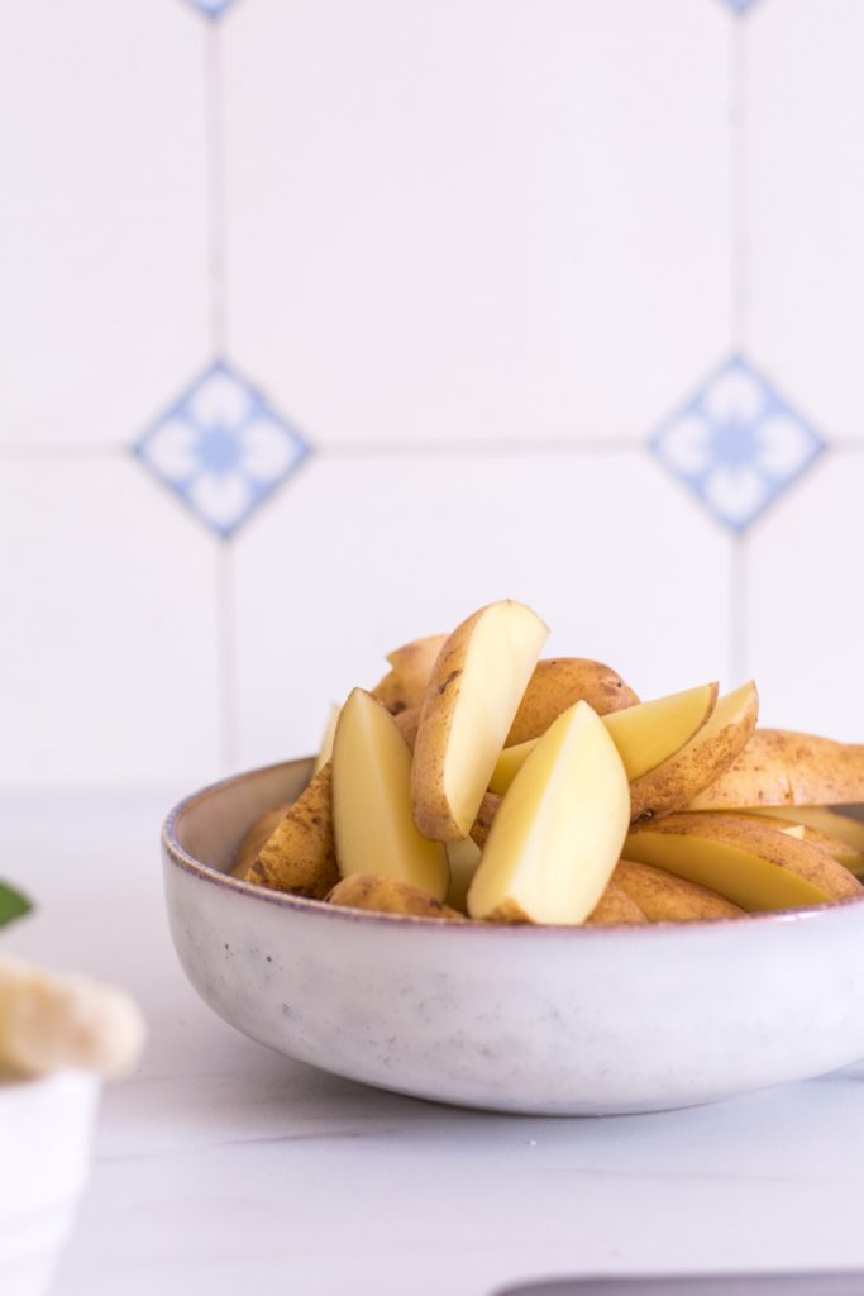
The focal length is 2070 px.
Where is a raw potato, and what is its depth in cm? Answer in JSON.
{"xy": [471, 714], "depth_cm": 53.5}
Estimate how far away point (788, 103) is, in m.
0.826
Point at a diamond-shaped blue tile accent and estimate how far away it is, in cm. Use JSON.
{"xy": [222, 448], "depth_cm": 84.1}
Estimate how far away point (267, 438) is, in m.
0.839
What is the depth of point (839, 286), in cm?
83.5
